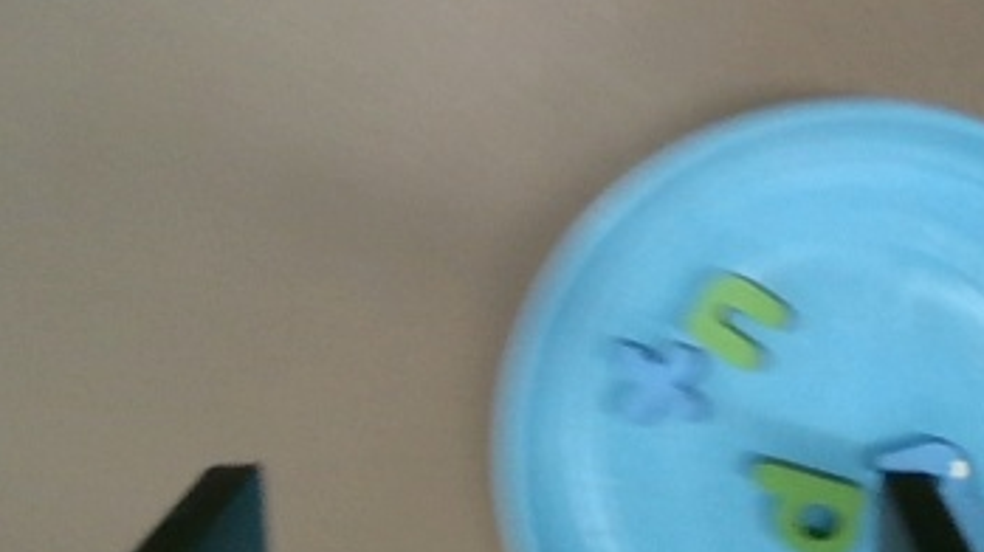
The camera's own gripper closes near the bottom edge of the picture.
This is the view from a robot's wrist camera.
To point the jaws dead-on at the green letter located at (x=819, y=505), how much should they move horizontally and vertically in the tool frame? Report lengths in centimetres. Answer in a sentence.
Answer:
In gripper coordinates, pointing the fingers straight at the green letter located at (x=819, y=505) calls for a shift of 6.2 cm to the right and 6.1 cm down.
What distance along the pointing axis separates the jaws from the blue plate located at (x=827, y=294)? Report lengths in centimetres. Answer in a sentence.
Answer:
Only counting the approach direction, the blue plate located at (x=827, y=294) is forward of the fingertip plane by 15.3 cm.
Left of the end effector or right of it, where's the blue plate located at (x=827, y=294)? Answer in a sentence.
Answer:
From the hand's current position, the blue plate located at (x=827, y=294) is to the right.
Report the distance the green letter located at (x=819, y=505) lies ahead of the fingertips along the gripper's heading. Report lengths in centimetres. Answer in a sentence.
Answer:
The approach-axis offset between the TCP and the green letter located at (x=819, y=505) is 14.4 cm.
